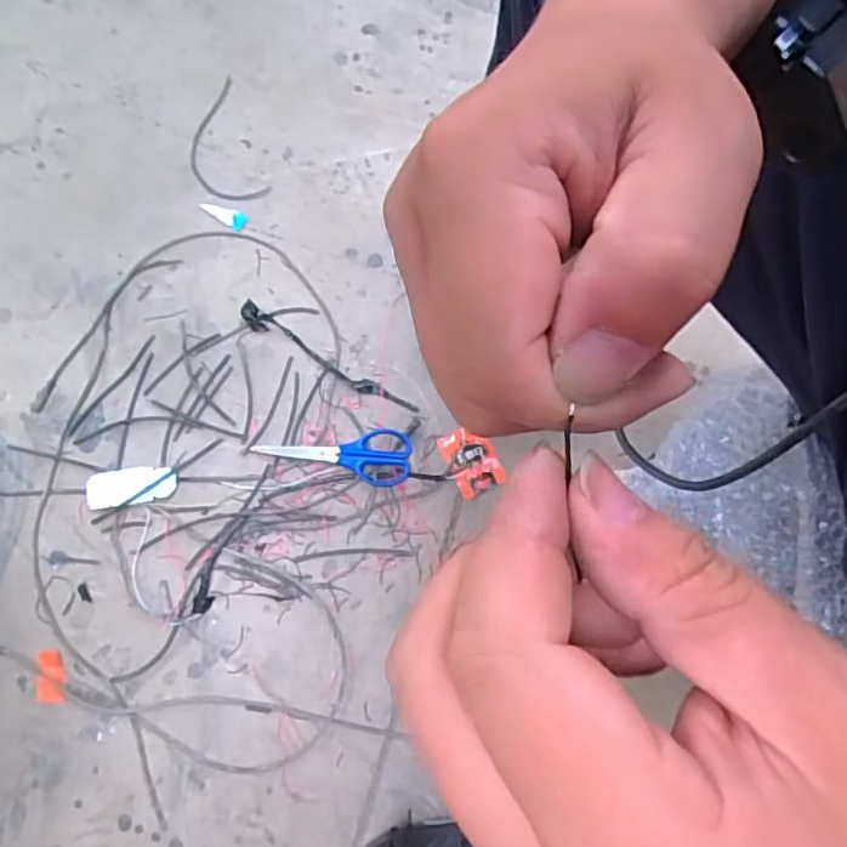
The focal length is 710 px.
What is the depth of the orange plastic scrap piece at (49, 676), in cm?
70.2
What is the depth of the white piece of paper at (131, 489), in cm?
74.4
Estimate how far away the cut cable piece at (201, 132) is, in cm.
84.2
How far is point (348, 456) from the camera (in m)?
0.736
